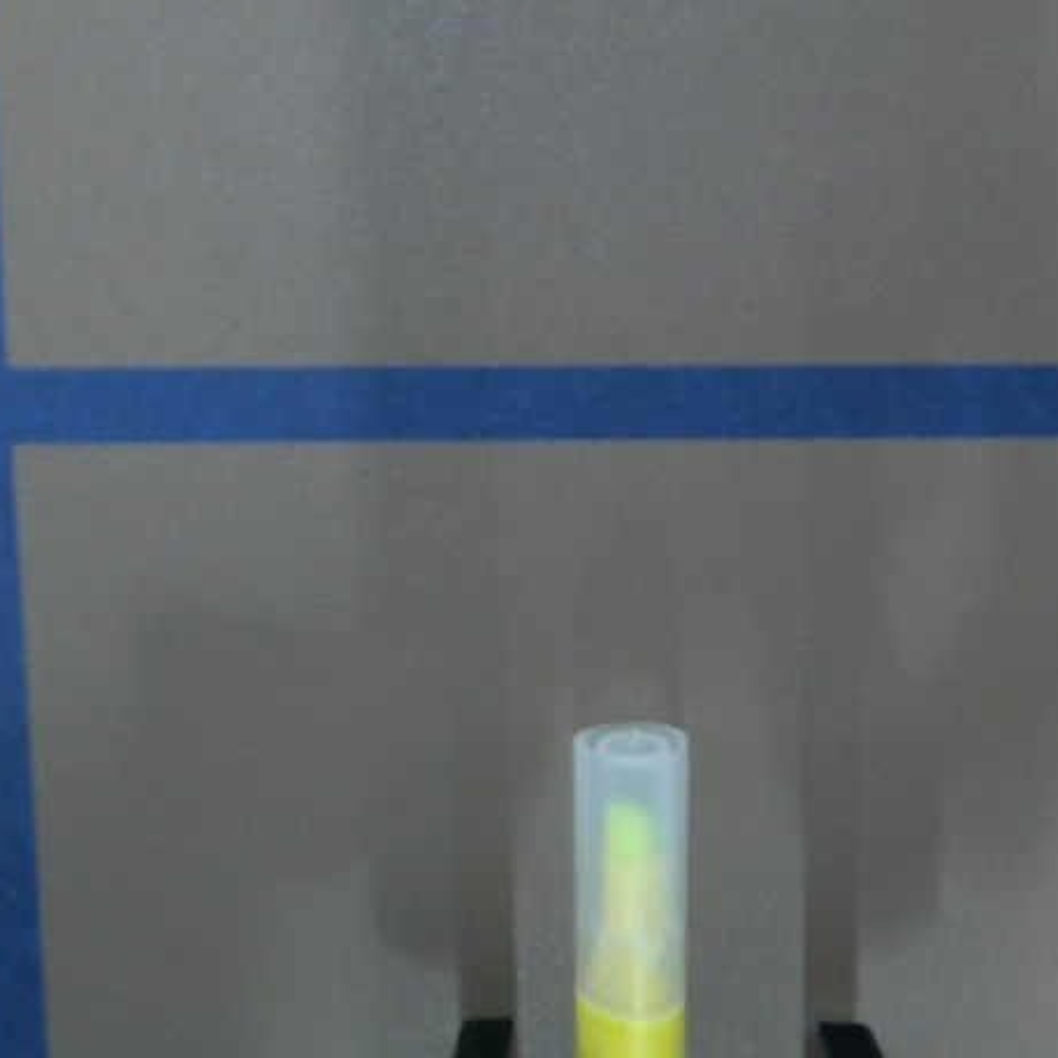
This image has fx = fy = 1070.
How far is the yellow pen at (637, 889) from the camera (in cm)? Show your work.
Real size ≈ 1.5 cm
Edges: (576, 889), (685, 889)
Apparent size = 685 - 576 = 109 px
Depth = focal length · real size / apparent size = 1070 · 1.5 / 109 = 14.7 cm
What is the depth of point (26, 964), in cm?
15.2
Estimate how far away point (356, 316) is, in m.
0.143
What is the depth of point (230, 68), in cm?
13.9
